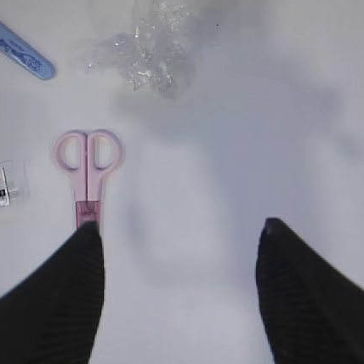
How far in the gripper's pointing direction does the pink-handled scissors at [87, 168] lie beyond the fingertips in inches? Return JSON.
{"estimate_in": 8}
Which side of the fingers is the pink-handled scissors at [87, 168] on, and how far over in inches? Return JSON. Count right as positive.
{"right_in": -3}
